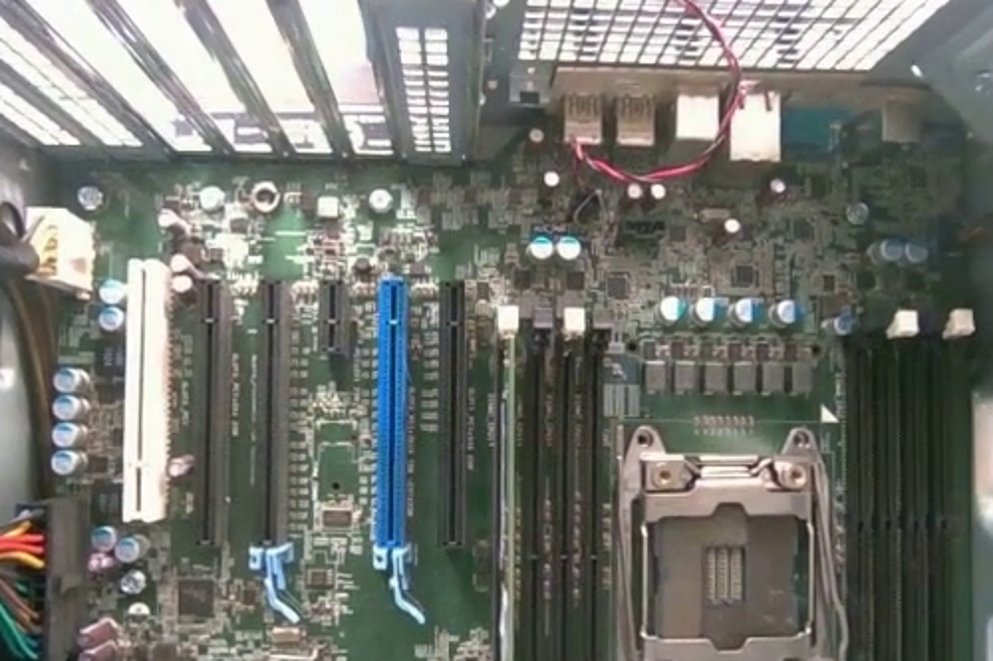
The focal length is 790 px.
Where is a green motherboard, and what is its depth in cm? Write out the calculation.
Pixel: (572, 320)
Endpoints: (114, 528), (957, 483)
Apparent size = sqrt((957 - 114)^2 + (528 - 483)^2) = 844 px
True size: about 29.6 cm
Depth = focal length * true size / apparent size = 790 * 29.6 / 844 = 27.7 cm
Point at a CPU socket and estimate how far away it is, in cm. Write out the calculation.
Pixel: (723, 542)
Endpoints: (616, 574), (835, 574)
Apparent size = 835 - 616 = 219 px
True size: about 7.9 cm
Depth = focal length * true size / apparent size = 790 * 7.9 / 219 = 28.5 cm
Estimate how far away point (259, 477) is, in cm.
26.5
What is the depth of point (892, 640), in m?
0.274
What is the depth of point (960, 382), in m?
0.280
